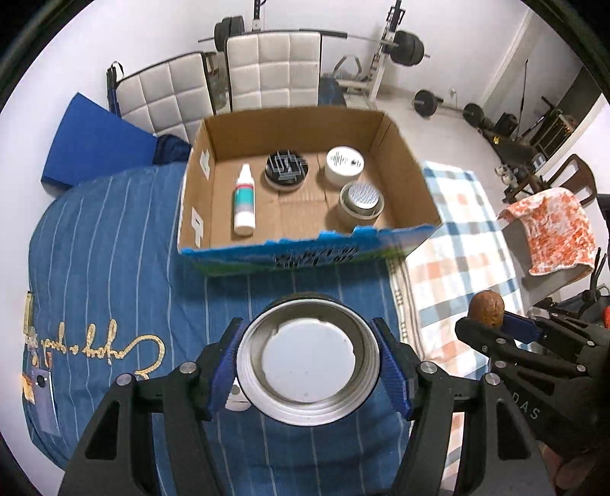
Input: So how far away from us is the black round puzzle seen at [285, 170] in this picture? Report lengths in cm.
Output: About 37.4 cm.
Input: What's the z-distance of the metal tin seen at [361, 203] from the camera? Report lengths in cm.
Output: About 32.7 cm.
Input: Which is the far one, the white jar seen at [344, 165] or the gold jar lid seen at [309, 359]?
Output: The white jar.
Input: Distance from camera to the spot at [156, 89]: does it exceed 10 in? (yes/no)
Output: Yes.
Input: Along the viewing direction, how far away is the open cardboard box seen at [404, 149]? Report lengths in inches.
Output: About 12.9 in.
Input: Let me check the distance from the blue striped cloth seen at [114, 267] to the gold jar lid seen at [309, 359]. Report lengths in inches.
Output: About 15.9 in.
